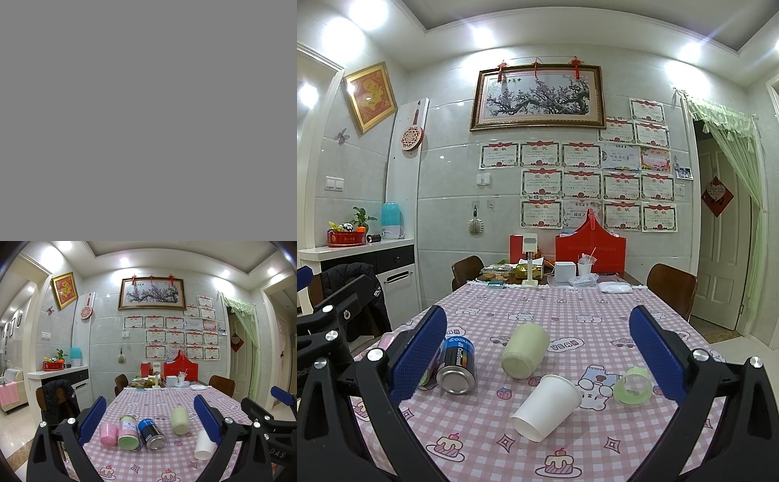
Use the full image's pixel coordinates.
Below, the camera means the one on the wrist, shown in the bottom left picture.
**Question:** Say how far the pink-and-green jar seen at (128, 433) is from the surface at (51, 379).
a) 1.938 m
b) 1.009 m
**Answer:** b

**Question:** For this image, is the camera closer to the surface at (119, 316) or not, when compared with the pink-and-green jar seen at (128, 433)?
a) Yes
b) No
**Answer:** b

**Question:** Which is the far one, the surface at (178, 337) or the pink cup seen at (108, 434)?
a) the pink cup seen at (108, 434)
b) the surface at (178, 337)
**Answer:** b

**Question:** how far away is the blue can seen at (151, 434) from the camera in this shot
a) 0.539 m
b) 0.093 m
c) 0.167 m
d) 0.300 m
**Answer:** d

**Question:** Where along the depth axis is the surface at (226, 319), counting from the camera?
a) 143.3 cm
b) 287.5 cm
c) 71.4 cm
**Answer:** a

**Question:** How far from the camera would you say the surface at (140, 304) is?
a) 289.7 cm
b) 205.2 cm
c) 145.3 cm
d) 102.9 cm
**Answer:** c

